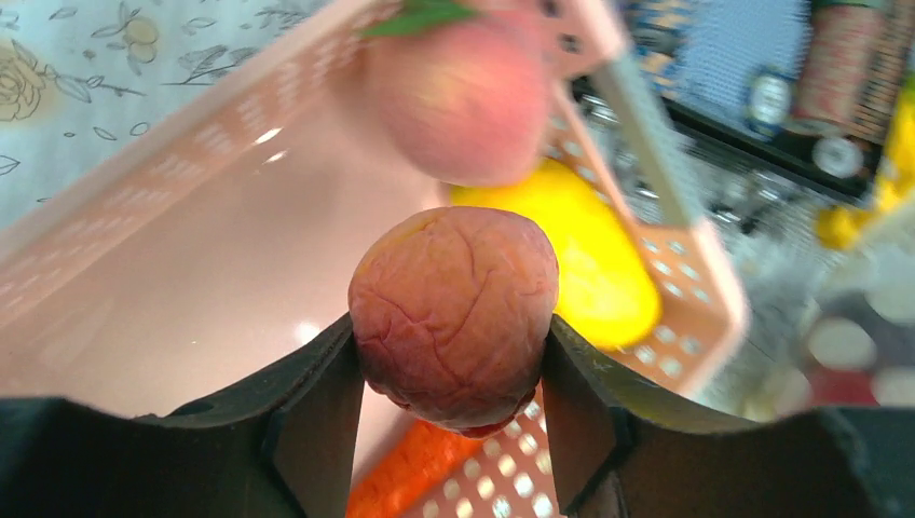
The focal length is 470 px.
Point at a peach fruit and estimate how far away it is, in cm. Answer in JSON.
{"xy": [459, 85], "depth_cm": 15.0}
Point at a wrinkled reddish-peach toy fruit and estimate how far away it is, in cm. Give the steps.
Location: (455, 277)
Edge pixels: (425, 419), (472, 207)
Apparent size = √((472 - 425)² + (419 - 207)²) = 217 px
Real size ≈ 5.6 cm
Distance from the camera = focal length · real size / apparent size = 470 · 5.6 / 217 = 12.1 cm
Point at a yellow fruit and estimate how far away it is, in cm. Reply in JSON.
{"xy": [608, 307], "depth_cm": 22.0}
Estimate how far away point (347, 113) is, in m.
0.21
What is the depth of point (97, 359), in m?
0.19
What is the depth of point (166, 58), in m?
0.18
